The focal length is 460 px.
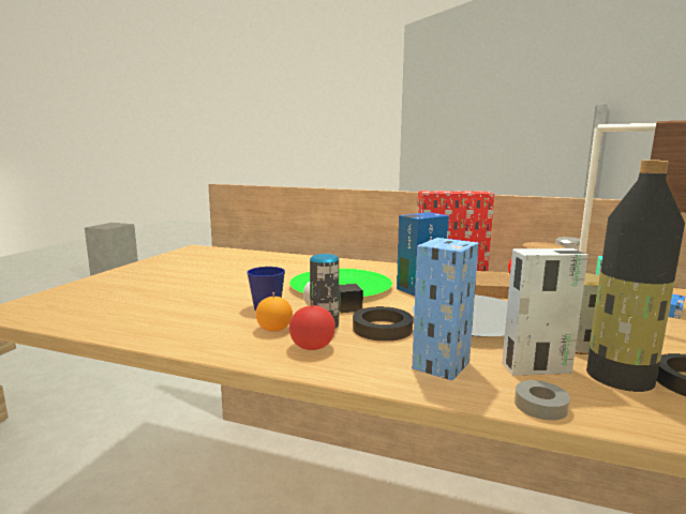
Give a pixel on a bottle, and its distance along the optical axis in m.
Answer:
(636,283), 0.609 m

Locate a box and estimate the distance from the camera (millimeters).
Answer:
(444, 306), 649 millimeters

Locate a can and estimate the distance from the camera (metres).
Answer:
(325, 283), 0.812 metres

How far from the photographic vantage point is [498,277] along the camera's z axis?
108.2 cm

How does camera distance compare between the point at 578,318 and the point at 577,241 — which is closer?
the point at 578,318

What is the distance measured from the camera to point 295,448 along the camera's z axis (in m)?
1.678

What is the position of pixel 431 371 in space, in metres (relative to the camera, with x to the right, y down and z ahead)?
(0.130, 0.168, 0.681)

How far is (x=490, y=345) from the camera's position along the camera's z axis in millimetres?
785

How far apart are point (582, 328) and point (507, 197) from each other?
641mm

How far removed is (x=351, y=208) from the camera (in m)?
1.471

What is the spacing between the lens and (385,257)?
146.9 cm

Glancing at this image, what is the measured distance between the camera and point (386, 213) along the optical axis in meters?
1.436

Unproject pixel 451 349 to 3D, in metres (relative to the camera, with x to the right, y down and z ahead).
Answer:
(0.154, 0.131, 0.655)

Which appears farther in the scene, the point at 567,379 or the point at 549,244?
the point at 549,244

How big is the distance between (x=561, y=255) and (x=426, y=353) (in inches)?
9.22

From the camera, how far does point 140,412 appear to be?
1892 millimetres

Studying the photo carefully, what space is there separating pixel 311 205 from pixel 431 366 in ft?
3.042

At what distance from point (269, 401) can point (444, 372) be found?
48.02 inches

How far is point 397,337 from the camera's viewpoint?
2.628 feet

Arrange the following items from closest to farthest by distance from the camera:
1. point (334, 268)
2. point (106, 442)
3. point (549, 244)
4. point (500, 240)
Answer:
1. point (334, 268)
2. point (549, 244)
3. point (500, 240)
4. point (106, 442)
